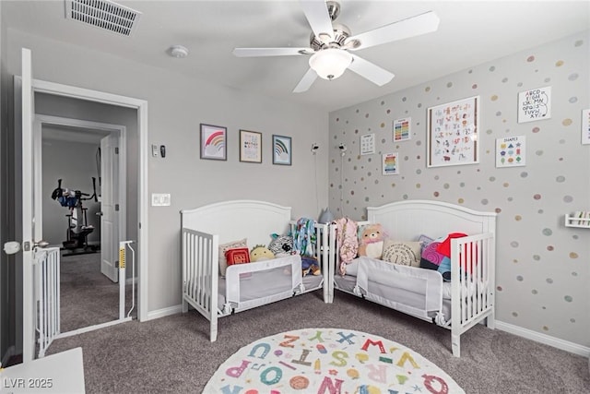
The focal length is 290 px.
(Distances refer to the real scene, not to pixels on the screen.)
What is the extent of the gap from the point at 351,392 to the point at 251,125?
2.67 metres

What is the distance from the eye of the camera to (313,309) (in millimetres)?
2867

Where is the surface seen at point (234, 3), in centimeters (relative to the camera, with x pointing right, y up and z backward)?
(-36, 116, -174)

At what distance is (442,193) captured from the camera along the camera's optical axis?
112 inches

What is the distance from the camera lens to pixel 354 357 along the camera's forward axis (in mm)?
2010

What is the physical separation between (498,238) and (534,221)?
0.96 feet

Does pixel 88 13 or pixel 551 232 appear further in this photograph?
pixel 551 232

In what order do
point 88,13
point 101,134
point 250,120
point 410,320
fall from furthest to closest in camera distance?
1. point 101,134
2. point 250,120
3. point 410,320
4. point 88,13

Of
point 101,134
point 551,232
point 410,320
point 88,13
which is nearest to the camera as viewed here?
point 88,13

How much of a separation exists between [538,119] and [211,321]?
2973 millimetres

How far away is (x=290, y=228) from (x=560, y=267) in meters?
2.46

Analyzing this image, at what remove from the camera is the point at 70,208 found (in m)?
6.04

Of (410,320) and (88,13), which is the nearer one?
(88,13)

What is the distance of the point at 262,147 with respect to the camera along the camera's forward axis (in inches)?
134

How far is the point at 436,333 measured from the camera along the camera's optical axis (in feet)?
7.77

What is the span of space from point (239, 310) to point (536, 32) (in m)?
3.06

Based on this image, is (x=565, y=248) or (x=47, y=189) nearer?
(x=565, y=248)

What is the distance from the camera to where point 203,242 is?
240cm

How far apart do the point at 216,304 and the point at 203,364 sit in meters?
0.42

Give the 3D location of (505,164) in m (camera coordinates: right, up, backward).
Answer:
(1.76, 0.27, -2.42)

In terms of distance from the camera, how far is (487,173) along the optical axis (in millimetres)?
2535

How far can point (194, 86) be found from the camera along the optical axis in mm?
2885

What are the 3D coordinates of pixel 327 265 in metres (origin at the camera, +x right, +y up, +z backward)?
(0.34, -0.70, -2.98)
